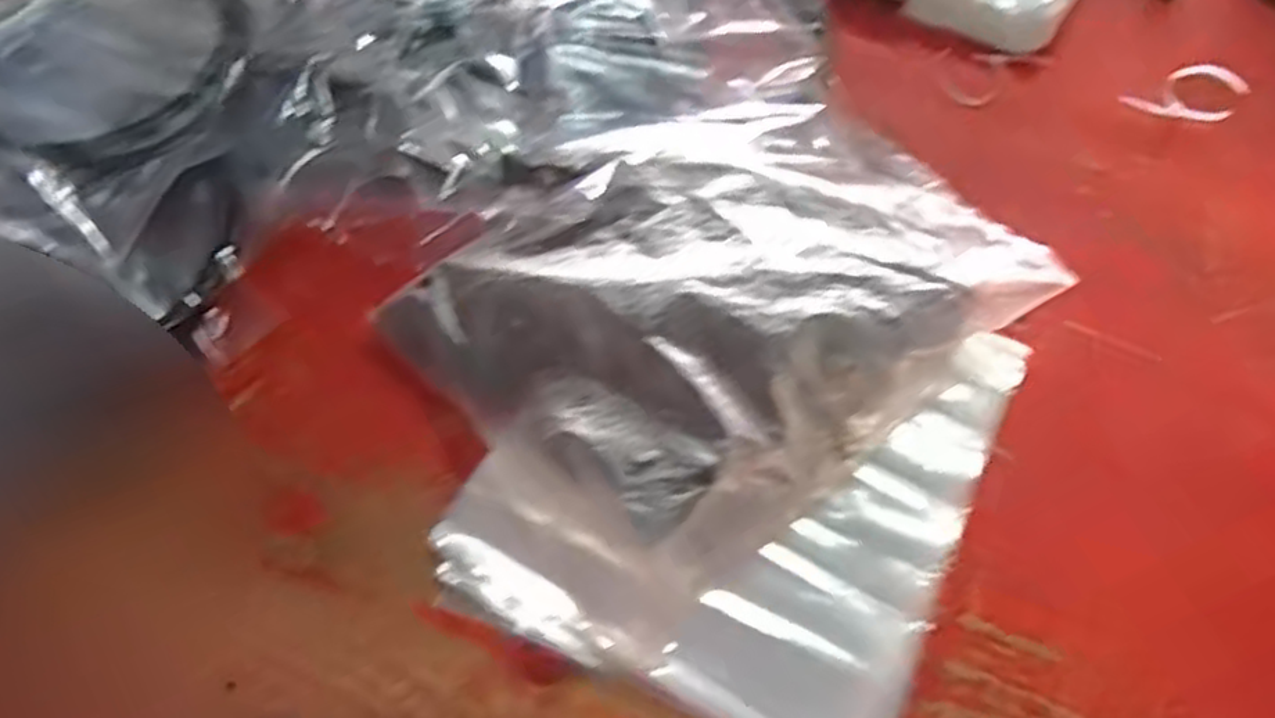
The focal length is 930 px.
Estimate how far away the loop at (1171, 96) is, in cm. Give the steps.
Opposite edges: (1118, 97), (1233, 113)
Real size ~ 9.0 cm
Apparent size = sqrt((1233 - 1118)**2 + (113 - 97)**2) = 116 px
Depth = focal length * real size / apparent size = 930 * 9.0 / 116 = 72.2 cm
